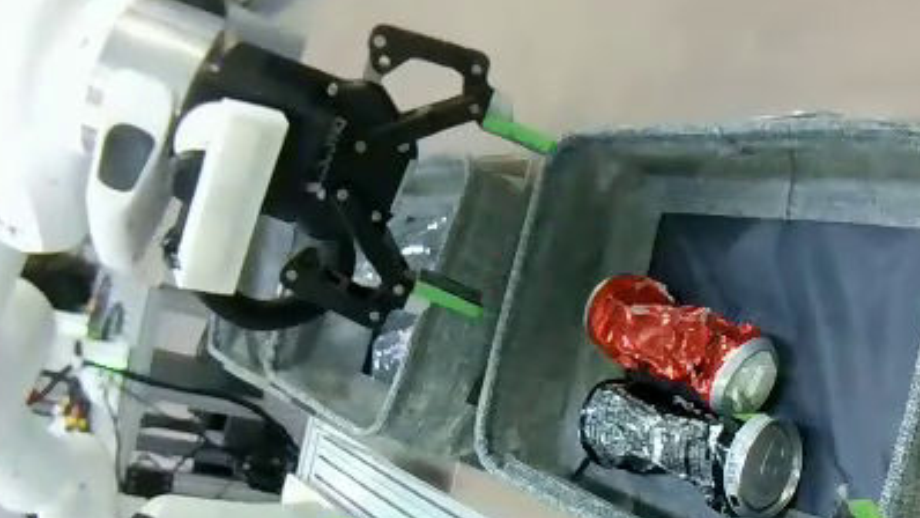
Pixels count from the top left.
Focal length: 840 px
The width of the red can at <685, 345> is 4.5 cm.
